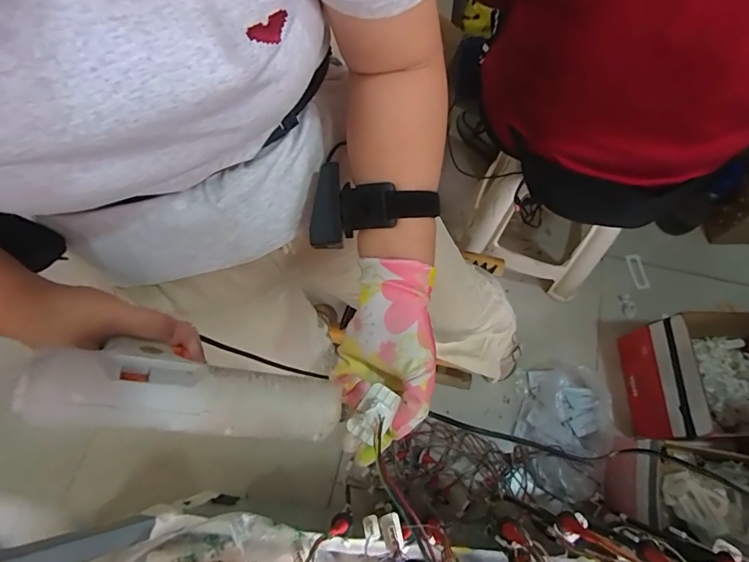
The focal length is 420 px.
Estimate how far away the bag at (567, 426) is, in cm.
100.7
